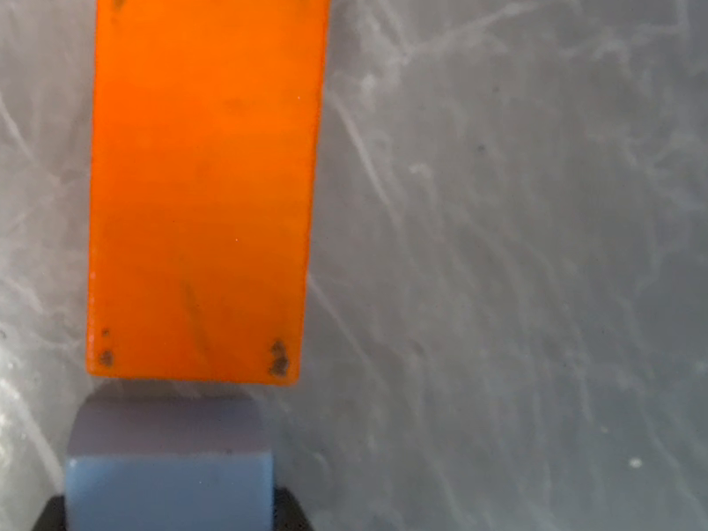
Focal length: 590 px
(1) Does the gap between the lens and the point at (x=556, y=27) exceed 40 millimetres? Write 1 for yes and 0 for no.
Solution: 1
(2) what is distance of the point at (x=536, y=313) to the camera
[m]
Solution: About 0.108 metres.
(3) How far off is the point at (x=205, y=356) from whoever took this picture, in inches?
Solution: I'd estimate 3.1 inches.
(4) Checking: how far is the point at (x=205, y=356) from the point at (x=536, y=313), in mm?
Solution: Close to 55 millimetres.
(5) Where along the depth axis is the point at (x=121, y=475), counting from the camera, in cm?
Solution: That's 7.6 centimetres.
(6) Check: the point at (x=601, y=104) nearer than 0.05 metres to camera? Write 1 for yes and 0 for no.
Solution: 0
